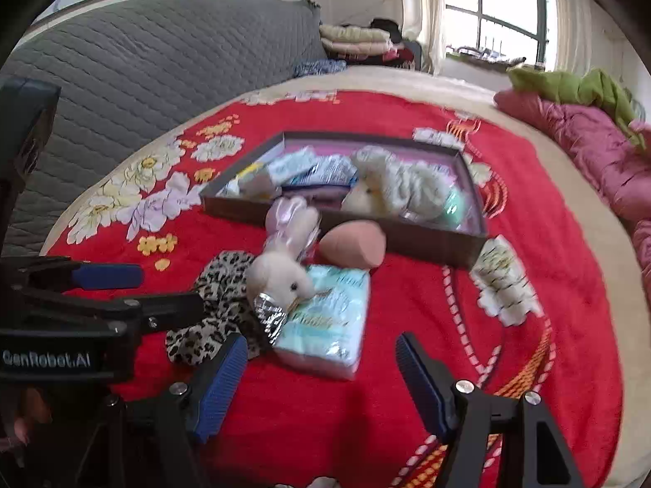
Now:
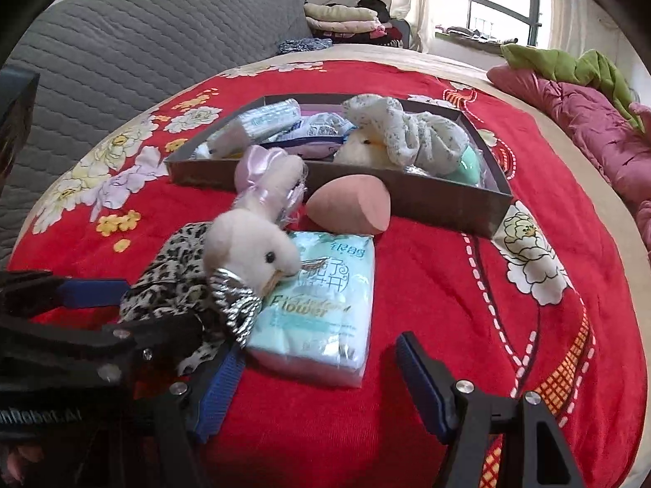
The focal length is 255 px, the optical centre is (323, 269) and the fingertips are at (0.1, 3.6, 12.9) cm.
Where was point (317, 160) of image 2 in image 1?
[329, 203]
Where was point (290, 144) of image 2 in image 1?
[307, 188]
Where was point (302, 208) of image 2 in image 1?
[316, 245]
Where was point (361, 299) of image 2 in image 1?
[356, 317]
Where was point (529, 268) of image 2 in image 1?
[500, 294]
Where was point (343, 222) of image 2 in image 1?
[346, 259]
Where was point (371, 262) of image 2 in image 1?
[366, 290]
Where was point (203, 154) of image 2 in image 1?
[234, 191]
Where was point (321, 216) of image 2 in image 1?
[330, 253]
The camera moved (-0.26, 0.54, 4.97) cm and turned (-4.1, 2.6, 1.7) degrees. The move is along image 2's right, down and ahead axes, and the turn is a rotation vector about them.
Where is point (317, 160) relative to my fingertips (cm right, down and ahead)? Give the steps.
Match in image 1: (329, 203)
Lens distortion: too large to triangulate
Depth ≈ 22.0 cm
Right of the camera ≈ -0.5 cm
Down from the camera ≈ -10.0 cm
Offset = (right, down, depth) − fingertips = (-0.5, -10.0, 22.0) − (0.1, 3.6, 12.9) = (-0.6, -13.6, 9.1) cm
Would closing now pinch that exact spot? no
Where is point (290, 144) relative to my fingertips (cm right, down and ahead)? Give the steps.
Match in image 1: (307, 188)
Lens distortion: too large to triangulate
Depth ≈ 20.0 cm
Right of the camera ≈ -2.8 cm
Down from the camera ≈ -10.7 cm
Offset = (right, down, depth) − fingertips = (-2.8, -10.7, 20.0) − (0.1, 3.6, 12.9) = (-2.9, -14.3, 7.1) cm
Would closing now pinch that exact spot? no
